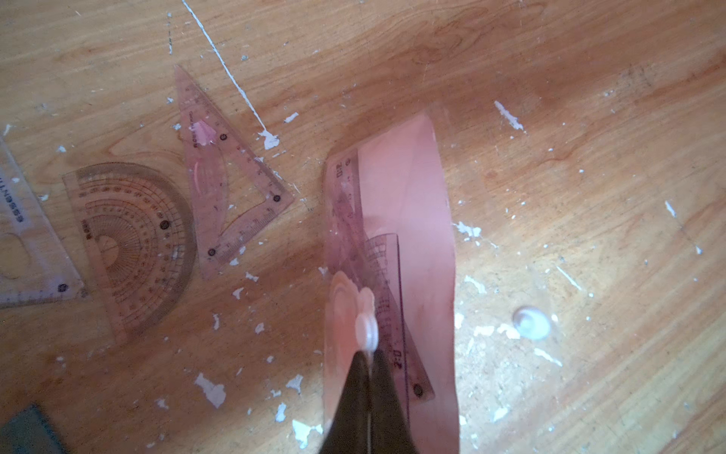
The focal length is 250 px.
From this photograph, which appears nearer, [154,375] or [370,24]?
[154,375]

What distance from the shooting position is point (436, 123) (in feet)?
0.603

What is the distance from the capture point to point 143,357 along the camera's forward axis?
13.7 cm

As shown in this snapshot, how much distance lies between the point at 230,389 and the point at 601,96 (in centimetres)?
32.8

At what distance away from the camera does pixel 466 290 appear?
0.164 m

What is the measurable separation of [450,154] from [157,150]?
0.191 m

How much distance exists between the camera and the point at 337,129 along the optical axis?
17.4 cm

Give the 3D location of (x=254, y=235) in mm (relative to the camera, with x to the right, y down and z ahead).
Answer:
(-69, 9, 155)

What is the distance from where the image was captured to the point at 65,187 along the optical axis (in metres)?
0.148

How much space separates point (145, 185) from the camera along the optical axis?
0.502ft

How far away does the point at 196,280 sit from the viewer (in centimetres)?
14.7

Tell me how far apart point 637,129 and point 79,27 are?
0.411 m

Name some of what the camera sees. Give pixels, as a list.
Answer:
- pink ruler set pouch (408,220)

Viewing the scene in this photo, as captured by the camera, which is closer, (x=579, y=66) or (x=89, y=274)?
(x=89, y=274)

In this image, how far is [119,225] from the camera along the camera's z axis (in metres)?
0.148

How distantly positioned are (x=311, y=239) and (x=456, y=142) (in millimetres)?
121

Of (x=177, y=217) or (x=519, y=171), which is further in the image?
(x=519, y=171)

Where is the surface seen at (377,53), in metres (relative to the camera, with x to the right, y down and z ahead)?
(0.007, -0.115, 0.189)
